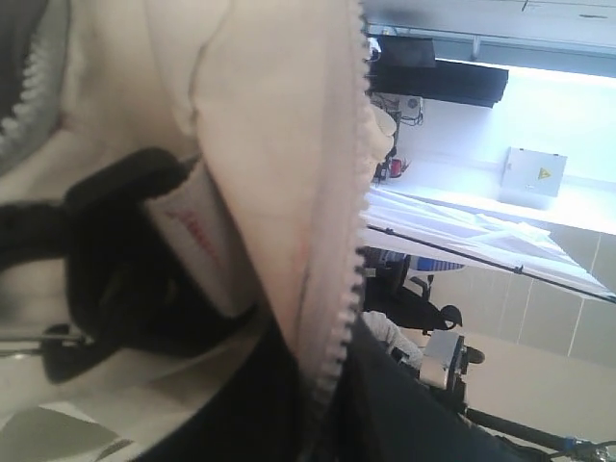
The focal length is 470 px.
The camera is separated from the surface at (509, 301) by 277 centimeters.
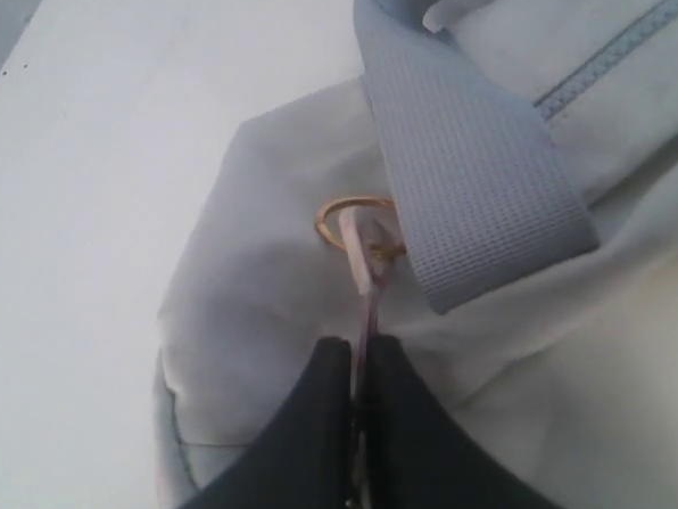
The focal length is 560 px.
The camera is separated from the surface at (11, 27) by 33 centimeters.
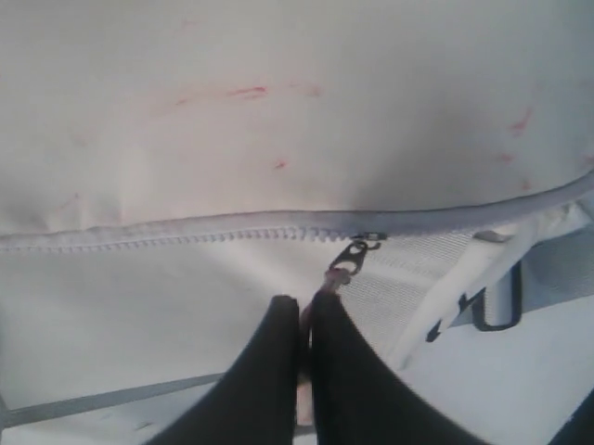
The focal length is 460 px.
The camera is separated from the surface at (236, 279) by 21 centimeters.
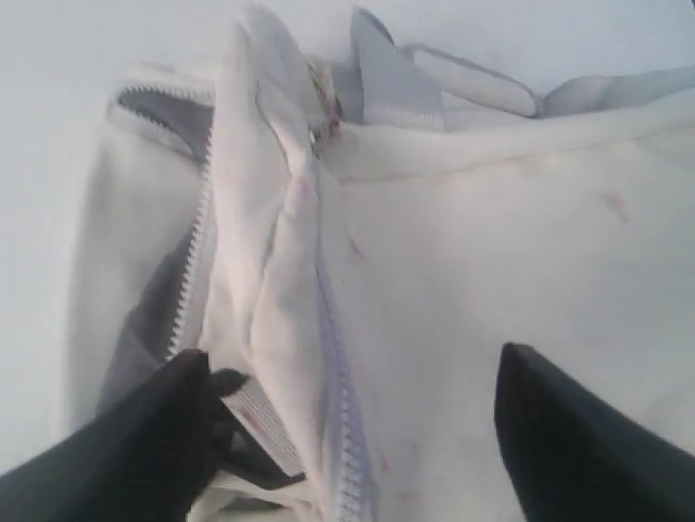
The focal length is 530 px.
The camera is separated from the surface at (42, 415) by 26 centimeters.
